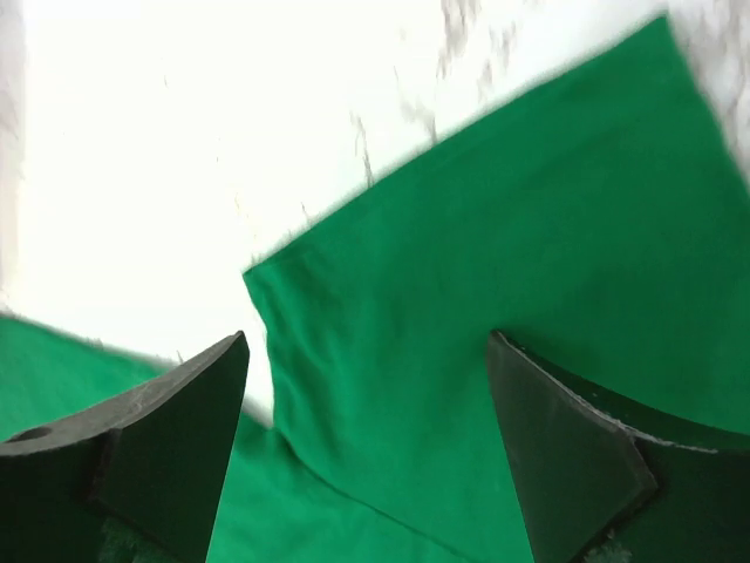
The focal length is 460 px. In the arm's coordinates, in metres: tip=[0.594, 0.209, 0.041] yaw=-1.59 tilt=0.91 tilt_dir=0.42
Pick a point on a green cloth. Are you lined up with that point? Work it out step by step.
Green cloth: pixel (577, 225)
Where the gripper would land if it went straight down: (395, 335)
Gap right in the image: about 0.061 m
Gap up in the image: about 0.038 m
Image right, in the arm's axes = (cos(yaw), sin(yaw)) = (cos(-1.59), sin(-1.59)) = (-0.019, -1.000)
Image up, in the arm's axes = (-sin(yaw), cos(yaw)) = (1.000, -0.019)
Move = gap right * image right + gap up * image up = 0.061 * (-0.019, -1.000) + 0.038 * (1.000, -0.019) = (0.037, -0.062) m
Goal = tip + move = (0.594, 0.209) + (0.037, -0.062) = (0.631, 0.147) m
Length of the move = sqrt(0.037^2 + (-0.062)^2) = 0.072 m
Lined up (within 0.02 m)? 0.072 >= 0.02, so no
